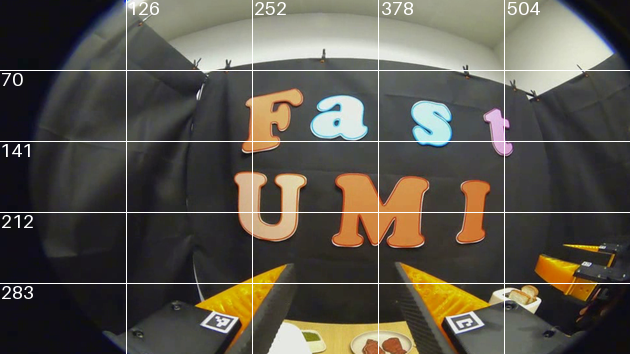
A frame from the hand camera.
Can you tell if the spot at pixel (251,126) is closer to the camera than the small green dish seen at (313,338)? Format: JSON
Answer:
{"result": false}
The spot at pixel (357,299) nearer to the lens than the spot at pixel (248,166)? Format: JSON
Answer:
{"result": true}
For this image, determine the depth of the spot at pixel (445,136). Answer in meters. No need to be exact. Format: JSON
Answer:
{"result_m": 0.73}
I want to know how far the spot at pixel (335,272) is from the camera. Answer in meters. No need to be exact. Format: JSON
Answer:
{"result_m": 0.75}
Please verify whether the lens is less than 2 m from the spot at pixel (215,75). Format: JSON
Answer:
{"result": true}
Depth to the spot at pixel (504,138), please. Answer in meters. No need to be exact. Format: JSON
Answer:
{"result_m": 0.67}
